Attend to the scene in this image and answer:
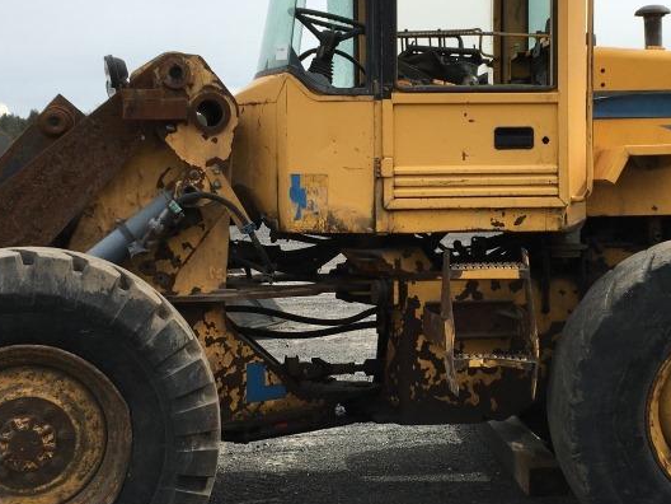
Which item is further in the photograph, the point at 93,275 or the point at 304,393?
the point at 304,393

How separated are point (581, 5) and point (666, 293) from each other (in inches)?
45.8

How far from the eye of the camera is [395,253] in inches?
163

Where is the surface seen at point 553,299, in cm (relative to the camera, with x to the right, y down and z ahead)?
(97, 21, 440)

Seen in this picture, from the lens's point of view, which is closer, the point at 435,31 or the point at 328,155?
the point at 328,155

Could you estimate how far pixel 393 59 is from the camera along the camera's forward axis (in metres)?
3.83

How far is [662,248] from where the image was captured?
377 centimetres

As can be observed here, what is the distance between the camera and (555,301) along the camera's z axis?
14.4ft

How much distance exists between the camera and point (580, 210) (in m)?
3.97

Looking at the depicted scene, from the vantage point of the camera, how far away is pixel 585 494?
3.69 meters

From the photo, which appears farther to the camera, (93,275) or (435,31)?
(435,31)

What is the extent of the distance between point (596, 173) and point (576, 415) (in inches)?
39.7

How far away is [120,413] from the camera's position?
3.63m

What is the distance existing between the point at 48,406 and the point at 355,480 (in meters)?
2.00

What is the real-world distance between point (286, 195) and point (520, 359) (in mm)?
1104

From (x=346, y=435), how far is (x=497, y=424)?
1017mm

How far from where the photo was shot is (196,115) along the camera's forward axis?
13.1 ft

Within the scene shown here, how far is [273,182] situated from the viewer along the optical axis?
402cm

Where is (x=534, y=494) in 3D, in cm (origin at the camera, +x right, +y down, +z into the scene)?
(93, 113, 461)

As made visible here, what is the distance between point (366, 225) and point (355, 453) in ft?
6.95

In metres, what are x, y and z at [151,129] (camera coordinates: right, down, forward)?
(-0.73, -0.49, 4.10)
